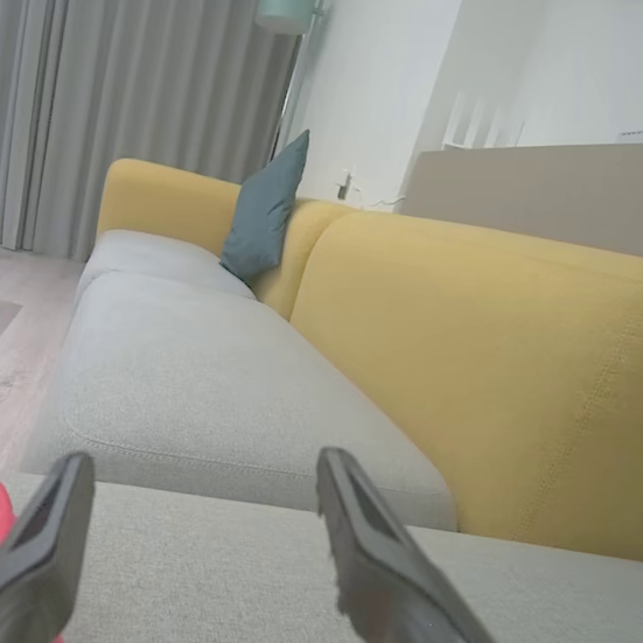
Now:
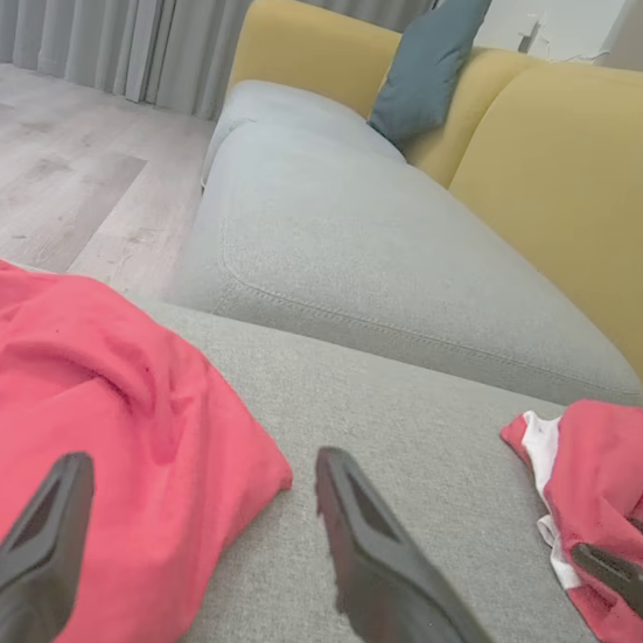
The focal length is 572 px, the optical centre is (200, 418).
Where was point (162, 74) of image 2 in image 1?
[37, 223]
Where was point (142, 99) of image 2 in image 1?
[19, 247]
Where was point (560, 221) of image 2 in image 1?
[374, 344]
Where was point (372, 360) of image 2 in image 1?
[182, 503]
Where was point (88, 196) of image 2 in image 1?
out of view
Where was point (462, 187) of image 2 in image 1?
[300, 318]
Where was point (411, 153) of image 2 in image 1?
[257, 289]
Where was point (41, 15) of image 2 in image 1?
out of view
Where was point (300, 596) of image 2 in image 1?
out of view
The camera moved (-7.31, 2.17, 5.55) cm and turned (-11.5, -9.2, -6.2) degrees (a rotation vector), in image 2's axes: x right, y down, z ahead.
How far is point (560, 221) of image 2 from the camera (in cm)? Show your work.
Same point in image 1: (374, 344)
Lens distortion: too large to triangulate
Depth ≈ 97.8 cm
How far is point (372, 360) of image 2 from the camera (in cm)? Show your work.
Same point in image 1: (182, 503)
Lens distortion: small
Without the rotation = (182, 503) rotated by (11.5, 9.2, 6.2) degrees = (271, 390)
Shift in x = 271 - 372 = -101 px
Pixels from centre = 271 - 200 = 71 px
Depth = (focal length × move right - pixels from centre × move ahead) / shift = (572 × (-7.31) - 71 × 5.55) / (-101) = (-4181.32 - 394.05) / (-101) = -4575.37 / (-101) = 45.3 cm
